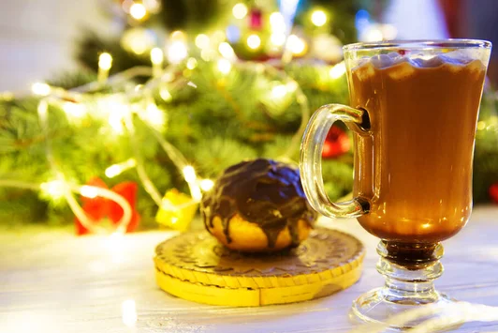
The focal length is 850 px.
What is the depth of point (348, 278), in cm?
50.4
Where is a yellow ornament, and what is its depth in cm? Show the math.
Location: (176, 210)
Opposite edges: (166, 225), (186, 195)
Apparent size = √((186 − 166)² + (225 − 195)²) = 36 px
True size ≈ 2.8 cm
Depth = focal length × true size ÷ apparent size = 850 × 2.8 ÷ 36 = 66.1 cm
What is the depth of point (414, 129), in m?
0.451
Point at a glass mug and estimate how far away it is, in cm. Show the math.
Location: (404, 158)
Opposite edges: (385, 318), (416, 42)
Apparent size = √((416 − 385)² + (318 − 42)²) = 278 px
True size ≈ 14.9 cm
Depth = focal length × true size ÷ apparent size = 850 × 14.9 ÷ 278 = 45.6 cm
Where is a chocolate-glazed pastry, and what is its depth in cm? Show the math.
Location: (258, 207)
Opposite edges: (201, 205), (314, 212)
Apparent size = √((314 − 201)² + (212 − 205)²) = 113 px
True size ≈ 6.8 cm
Depth = focal length × true size ÷ apparent size = 850 × 6.8 ÷ 113 = 51.2 cm
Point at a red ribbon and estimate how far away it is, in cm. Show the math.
Location: (109, 205)
Opposite edges: (74, 219), (136, 196)
Apparent size = √((136 − 74)² + (219 − 196)²) = 66 px
True size ≈ 5.3 cm
Depth = focal length × true size ÷ apparent size = 850 × 5.3 ÷ 66 = 68.3 cm
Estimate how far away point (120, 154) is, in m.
0.706
